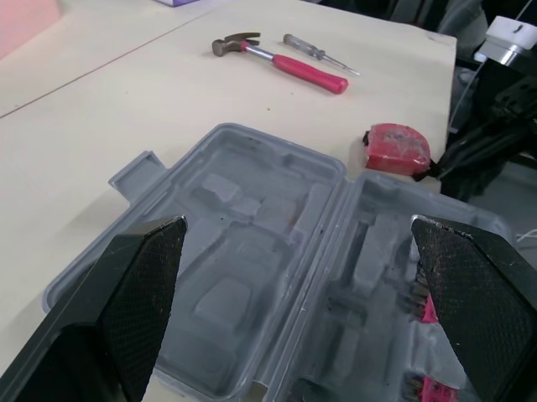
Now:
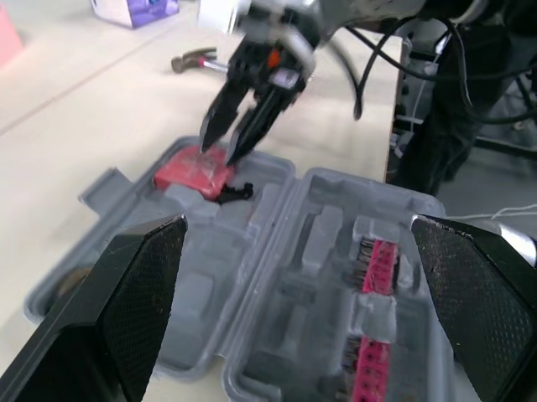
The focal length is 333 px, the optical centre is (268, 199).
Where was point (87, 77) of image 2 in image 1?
[124, 53]
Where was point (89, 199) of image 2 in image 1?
[120, 184]
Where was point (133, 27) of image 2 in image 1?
[174, 5]
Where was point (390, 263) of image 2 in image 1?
hidden
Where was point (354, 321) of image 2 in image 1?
[414, 355]
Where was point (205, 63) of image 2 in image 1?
[247, 48]
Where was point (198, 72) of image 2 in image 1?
[240, 57]
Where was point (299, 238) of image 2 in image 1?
[349, 250]
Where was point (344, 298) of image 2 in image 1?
[400, 326]
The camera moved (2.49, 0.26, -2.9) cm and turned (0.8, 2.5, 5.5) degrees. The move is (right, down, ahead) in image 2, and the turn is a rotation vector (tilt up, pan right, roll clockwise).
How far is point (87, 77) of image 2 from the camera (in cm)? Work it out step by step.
In image 1: (124, 53)
Lens distortion: small
Without the rotation = (124, 53) rotated by (-0.8, -2.5, -5.5) degrees = (94, 71)
Parallax in x = 94 - 87 = 7 px, too small to triangulate
Estimated depth ≈ 43.8 cm
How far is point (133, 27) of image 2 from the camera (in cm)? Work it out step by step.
In image 1: (174, 5)
Lens distortion: small
Without the rotation = (174, 5) rotated by (-0.8, -2.5, -5.5) degrees = (141, 19)
Parallax in x = 141 - 133 = 8 px, too small to triangulate
Estimated depth ≈ 56.0 cm
